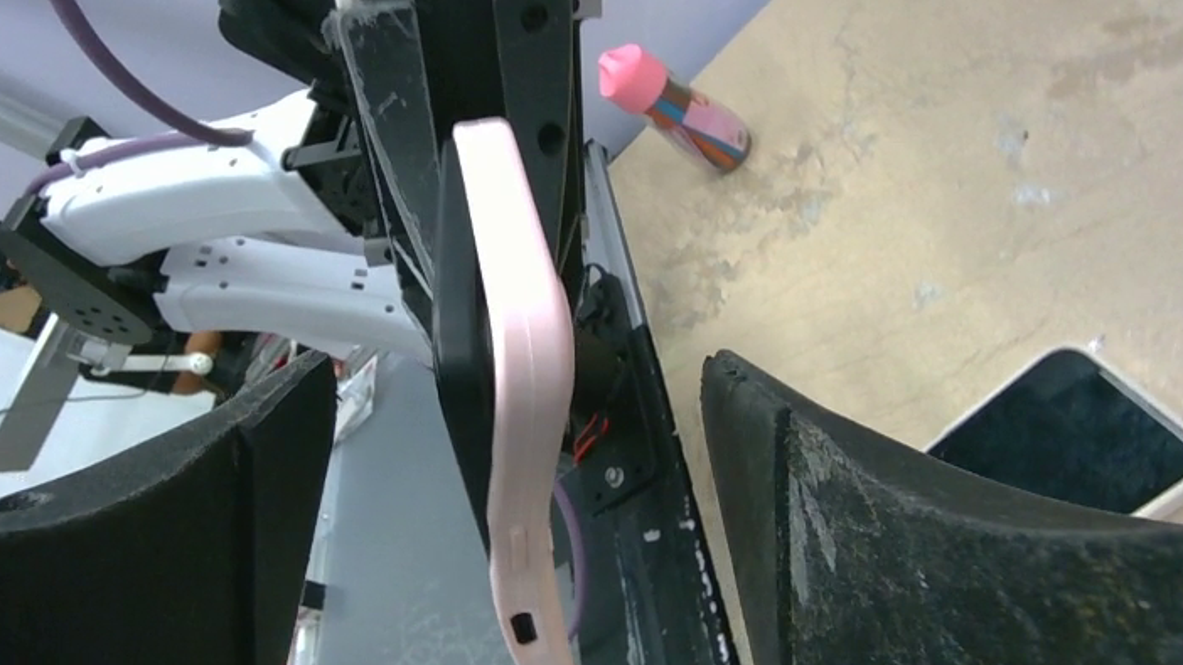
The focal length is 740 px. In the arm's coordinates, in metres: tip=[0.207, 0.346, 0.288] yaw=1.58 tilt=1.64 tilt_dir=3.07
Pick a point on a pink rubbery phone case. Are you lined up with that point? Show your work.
Pink rubbery phone case: pixel (531, 325)
Spot straight below the gripper: (1102, 648)
Gap right in the image ≈ 0.024 m (measured in the arm's xy plane; from this camera angle, the point appears left of the landing spot)
Gap up in the image ≈ -0.015 m (measured in the arm's xy plane; from this camera angle, the point appears above the landing spot)
Image right, in the arm's axes = (cos(yaw), sin(yaw)) = (cos(1.58), sin(1.58)) = (-0.009, 1.000)
Image up, in the arm's axes = (-sin(yaw), cos(yaw)) = (-1.000, -0.009)
Move = gap right * image right + gap up * image up = 0.024 * (-0.009, 1.000) + (-0.015) * (-1.000, -0.009) = (0.015, 0.024) m
Goal = tip + move = (0.207, 0.346) + (0.015, 0.024) = (0.222, 0.370) m
Distance to move = sqrt(0.015^2 + 0.024^2) = 0.028 m
Lined up (within 0.02 m)? 0.028 >= 0.02, so no
